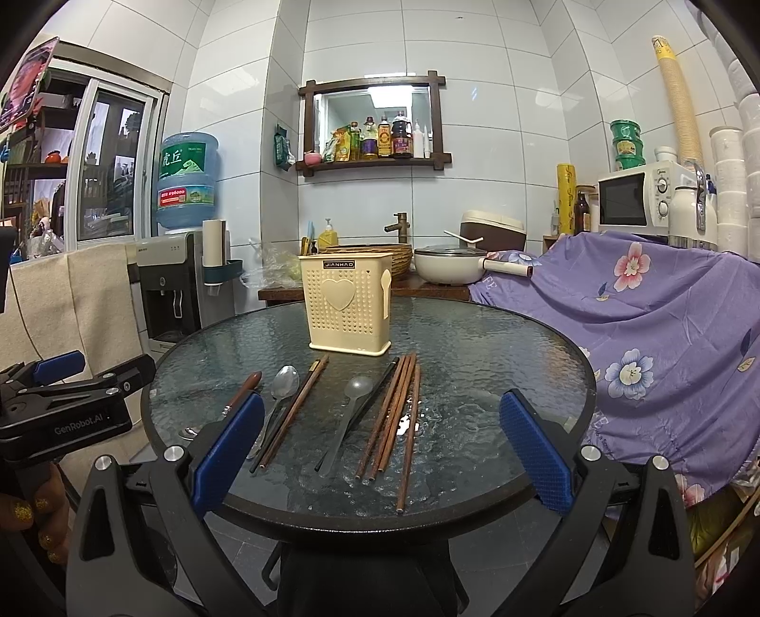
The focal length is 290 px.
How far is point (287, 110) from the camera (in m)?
1.16
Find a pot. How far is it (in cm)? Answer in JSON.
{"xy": [449, 265], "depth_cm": 98.6}
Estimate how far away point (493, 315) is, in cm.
65.9
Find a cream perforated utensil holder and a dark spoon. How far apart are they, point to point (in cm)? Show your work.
Cream perforated utensil holder: at (348, 303), depth: about 44.7 cm
Dark spoon: at (349, 416), depth: about 29.6 cm
Offset across the image: about 12.2 cm
Depth offset = 44.7 - 29.6 = 15.1 cm
Distance = sqrt(offset across the image^2 + depth offset^2) = sqrt(12.2^2 + 15.1^2) = 19.4 cm
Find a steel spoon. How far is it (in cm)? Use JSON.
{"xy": [284, 382], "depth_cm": 33.6}
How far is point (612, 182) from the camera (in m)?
0.79
